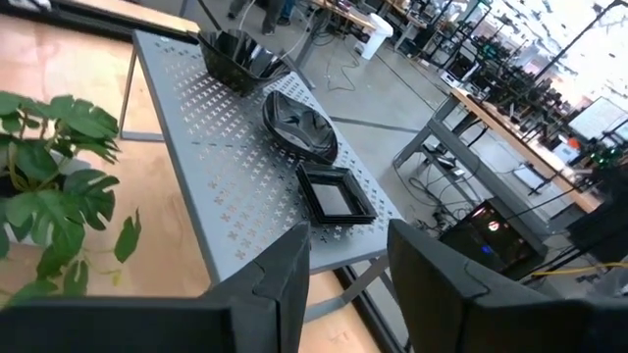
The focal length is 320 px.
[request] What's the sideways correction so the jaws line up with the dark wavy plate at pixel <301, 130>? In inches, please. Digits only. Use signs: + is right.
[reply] -1.0
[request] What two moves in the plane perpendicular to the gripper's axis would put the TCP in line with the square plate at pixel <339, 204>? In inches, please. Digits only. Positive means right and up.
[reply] 0.4, -2.8
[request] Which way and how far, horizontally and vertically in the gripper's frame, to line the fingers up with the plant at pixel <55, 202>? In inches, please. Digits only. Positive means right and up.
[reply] -8.1, -1.7
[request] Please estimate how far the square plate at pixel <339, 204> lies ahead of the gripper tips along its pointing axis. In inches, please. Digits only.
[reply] 6.9
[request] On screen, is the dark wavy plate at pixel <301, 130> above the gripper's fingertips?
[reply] yes
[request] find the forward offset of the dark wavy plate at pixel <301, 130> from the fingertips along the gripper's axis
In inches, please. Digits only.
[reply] 9.2
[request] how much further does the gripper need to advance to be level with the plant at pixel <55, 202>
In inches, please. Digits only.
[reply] 4.6
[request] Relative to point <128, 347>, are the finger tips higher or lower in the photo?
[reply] higher
